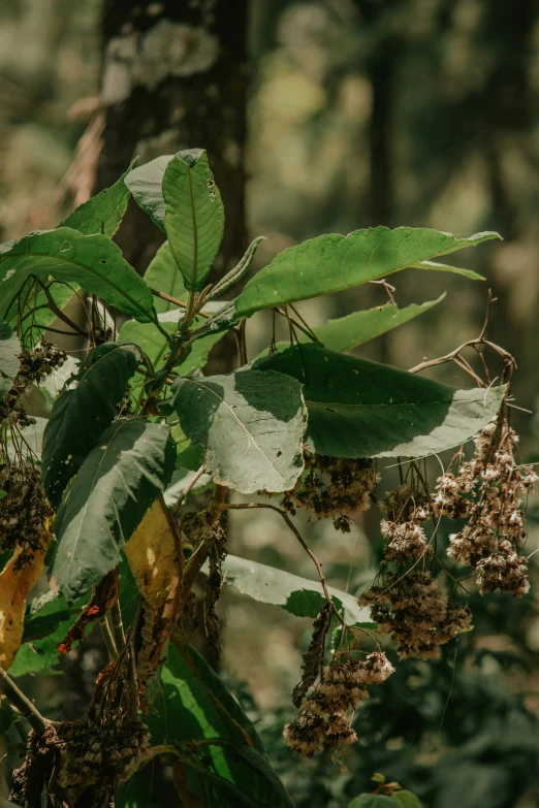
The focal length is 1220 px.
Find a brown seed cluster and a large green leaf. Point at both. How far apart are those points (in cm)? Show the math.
Brown seed cluster: at (488, 511), depth ≈ 75.4 cm
Large green leaf: at (345, 264), depth ≈ 74.7 cm
Offset across the image ≈ 17.6 cm
Depth offset = 75.4 - 74.7 = 0.7 cm
Total distance = √(offset across the image² + depth offset²) = √(17.6² + 0.7²) = 17.6 cm
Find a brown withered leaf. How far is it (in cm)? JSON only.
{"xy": [156, 582], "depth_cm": 72.9}
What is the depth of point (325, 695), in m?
0.720
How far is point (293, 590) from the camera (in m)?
0.895
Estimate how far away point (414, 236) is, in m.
0.728
